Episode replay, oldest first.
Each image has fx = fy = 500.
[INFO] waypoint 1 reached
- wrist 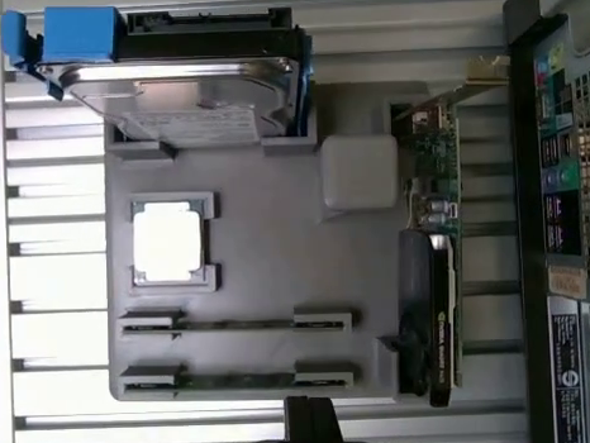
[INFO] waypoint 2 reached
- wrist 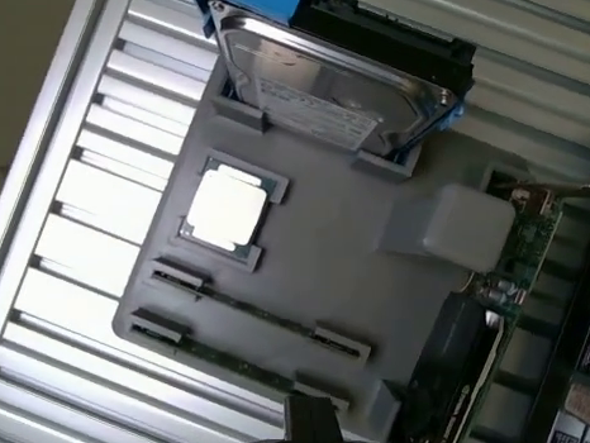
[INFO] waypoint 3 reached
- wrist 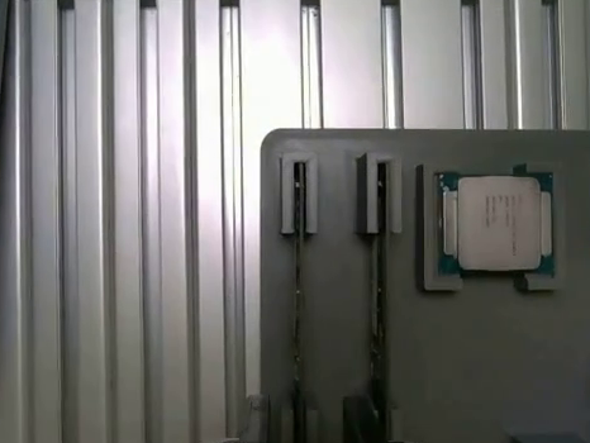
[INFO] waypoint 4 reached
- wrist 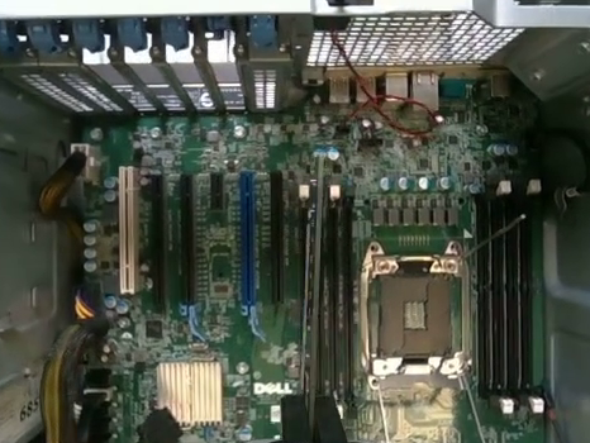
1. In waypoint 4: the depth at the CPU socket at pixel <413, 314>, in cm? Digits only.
35.4
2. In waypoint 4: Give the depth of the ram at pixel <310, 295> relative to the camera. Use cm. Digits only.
35.0
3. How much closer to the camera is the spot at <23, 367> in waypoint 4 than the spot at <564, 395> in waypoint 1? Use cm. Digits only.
5.0
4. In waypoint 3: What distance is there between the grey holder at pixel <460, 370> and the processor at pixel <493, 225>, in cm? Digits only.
7.0
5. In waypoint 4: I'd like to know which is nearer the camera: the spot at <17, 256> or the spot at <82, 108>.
spot at <17, 256>
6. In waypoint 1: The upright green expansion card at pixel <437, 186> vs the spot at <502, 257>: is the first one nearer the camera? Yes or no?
yes
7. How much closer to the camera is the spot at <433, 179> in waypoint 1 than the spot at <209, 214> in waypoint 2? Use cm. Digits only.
4.3
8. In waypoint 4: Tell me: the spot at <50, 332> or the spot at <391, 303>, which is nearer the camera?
spot at <50, 332>
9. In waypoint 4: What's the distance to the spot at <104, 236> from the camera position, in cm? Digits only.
34.2
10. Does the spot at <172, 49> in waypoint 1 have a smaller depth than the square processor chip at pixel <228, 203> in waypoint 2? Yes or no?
yes
